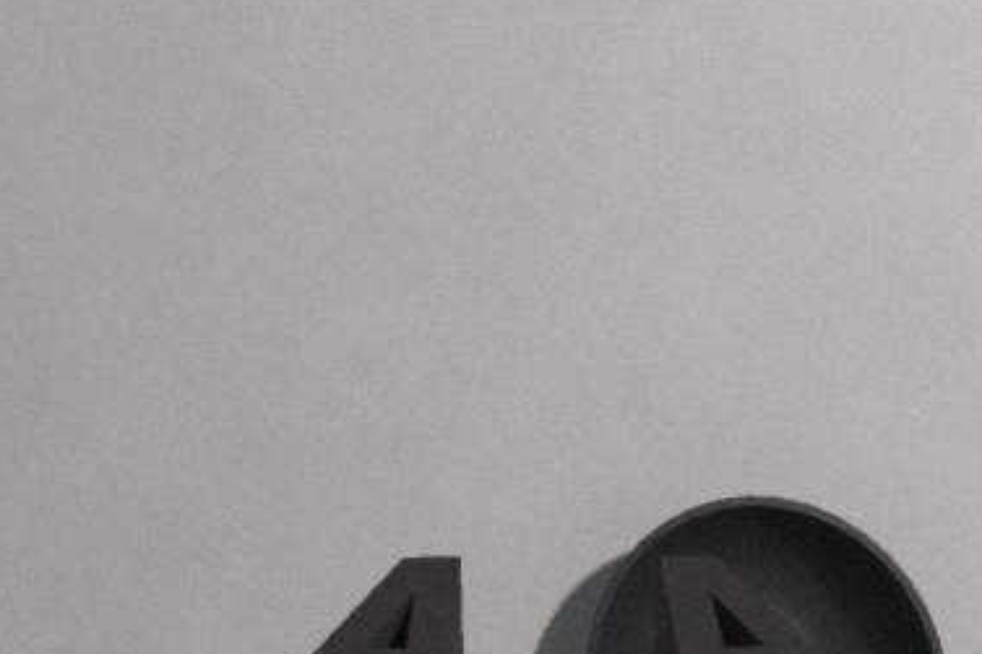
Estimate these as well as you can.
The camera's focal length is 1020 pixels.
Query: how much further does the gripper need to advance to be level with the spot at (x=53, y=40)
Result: 34.5cm.
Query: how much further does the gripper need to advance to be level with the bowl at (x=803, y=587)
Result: 19.1cm.
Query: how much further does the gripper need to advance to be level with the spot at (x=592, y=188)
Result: 29.1cm.
